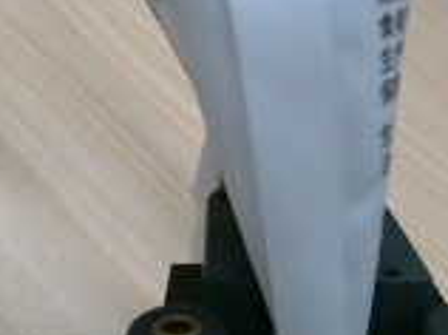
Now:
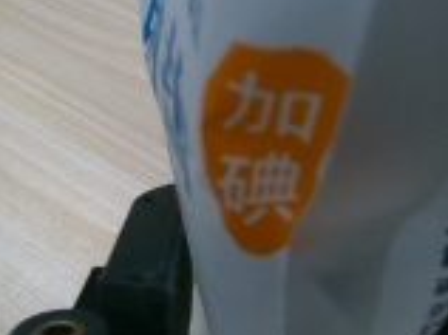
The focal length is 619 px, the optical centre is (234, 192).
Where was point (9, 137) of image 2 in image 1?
[125, 224]
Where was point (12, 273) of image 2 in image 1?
out of view
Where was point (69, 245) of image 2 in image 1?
out of view
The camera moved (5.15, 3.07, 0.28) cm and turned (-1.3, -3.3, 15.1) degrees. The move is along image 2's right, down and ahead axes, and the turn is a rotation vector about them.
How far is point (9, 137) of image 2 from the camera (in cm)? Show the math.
Same point in image 1: (125, 224)
Lens distortion: small
Corrected for the turn = (125, 224) rotated by (1.3, 3.3, -15.1) degrees = (171, 232)
Disparity in x = 171 - 9 = 162 px
Pixels from centre = 171 - 234 = -63 px
Depth = (focal length * move right - pixels from centre * move ahead) / disparity = (619 * 5.15 - (-63) * 0.28) / 162 = (3187.85 - (-17.64)) / 162 = 3205.49 / 162 = 19.8 cm
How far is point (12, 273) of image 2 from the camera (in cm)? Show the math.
Same point in image 1: out of view, so can't triangulate
Depth by eye: about 16.2 cm
